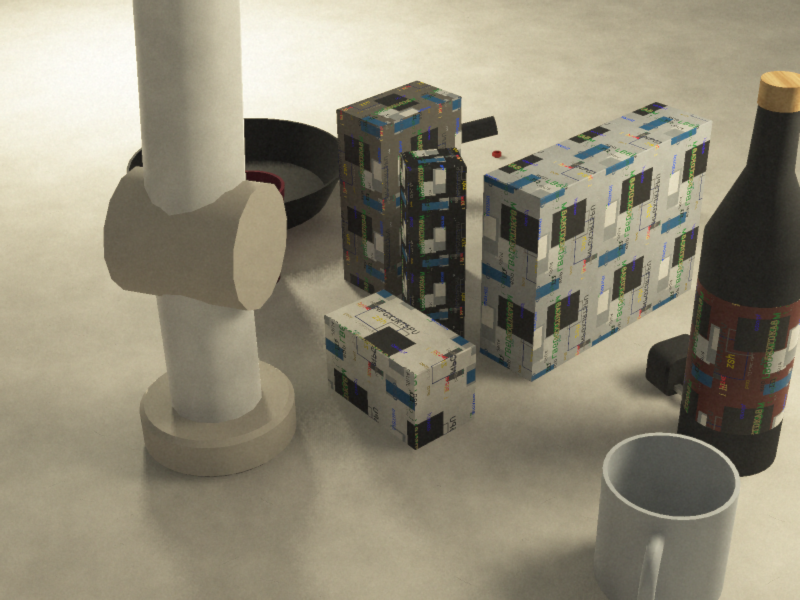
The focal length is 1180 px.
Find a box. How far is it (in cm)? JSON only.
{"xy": [434, 234], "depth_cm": 95.8}
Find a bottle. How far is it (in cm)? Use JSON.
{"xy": [749, 294], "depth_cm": 80.8}
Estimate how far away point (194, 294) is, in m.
0.832
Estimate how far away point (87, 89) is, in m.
1.598
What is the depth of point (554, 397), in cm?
97.9
